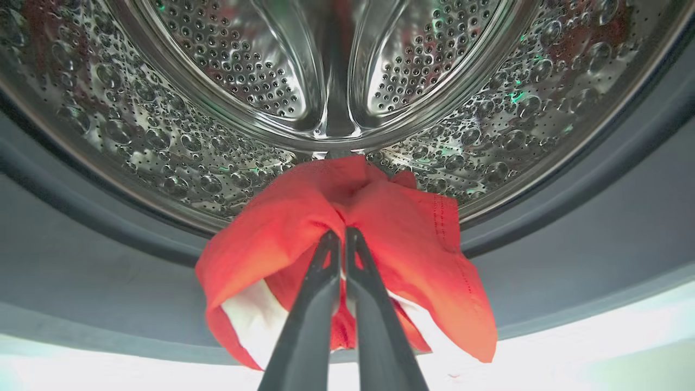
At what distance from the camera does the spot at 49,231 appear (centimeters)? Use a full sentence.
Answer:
From the viewpoint of this photo, the spot at 49,231 is 8.8 centimeters away.
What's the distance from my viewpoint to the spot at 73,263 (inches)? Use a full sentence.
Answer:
The z-distance from the camera to the spot at 73,263 is 3.7 inches.
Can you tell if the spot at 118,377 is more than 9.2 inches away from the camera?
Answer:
no
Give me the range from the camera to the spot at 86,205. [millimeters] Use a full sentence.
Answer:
The camera sees the spot at 86,205 at a depth of 104 millimeters.
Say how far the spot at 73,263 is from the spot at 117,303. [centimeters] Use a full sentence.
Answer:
Going straight from the spot at 73,263 to the spot at 117,303 covers 2.3 centimeters.
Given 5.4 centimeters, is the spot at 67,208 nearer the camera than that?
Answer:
no
